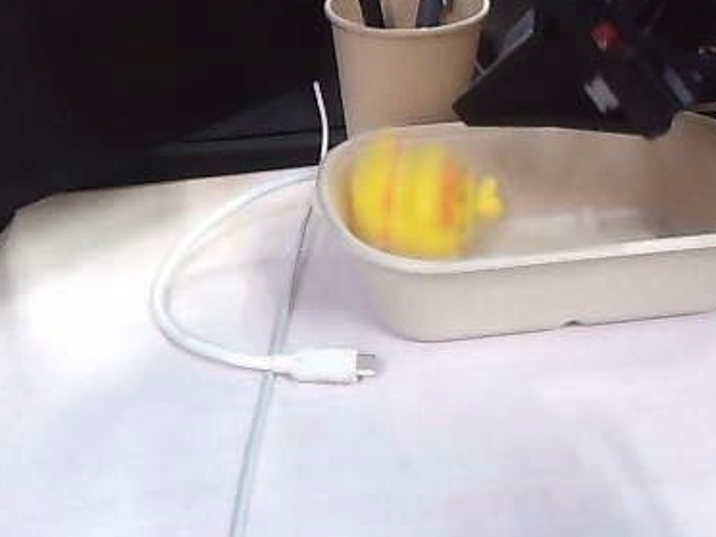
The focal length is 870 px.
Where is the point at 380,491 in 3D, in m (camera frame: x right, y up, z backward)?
(0.007, -0.071, -0.281)

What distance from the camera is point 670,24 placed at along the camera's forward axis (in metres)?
0.255

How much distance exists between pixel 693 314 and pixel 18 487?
0.846 ft

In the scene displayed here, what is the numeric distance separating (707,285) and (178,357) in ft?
0.668

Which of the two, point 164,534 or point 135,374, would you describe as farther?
point 135,374

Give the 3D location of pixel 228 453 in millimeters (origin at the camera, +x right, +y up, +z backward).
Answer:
(-44, -62, -295)

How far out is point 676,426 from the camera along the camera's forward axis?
302mm

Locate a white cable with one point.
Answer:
(326, 366)

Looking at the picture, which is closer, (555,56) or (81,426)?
(555,56)

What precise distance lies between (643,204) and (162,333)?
223 mm

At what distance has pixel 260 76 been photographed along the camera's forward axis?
403 mm

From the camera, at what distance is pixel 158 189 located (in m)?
0.445

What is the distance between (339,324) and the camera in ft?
1.154

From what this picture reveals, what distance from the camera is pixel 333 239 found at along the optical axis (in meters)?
0.402

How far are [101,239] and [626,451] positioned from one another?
0.249 meters

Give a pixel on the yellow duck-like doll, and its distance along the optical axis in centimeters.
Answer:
[420,195], 36.3 centimeters

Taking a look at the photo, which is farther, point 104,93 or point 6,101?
point 104,93

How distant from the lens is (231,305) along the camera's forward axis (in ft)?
1.192

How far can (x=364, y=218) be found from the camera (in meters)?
0.364
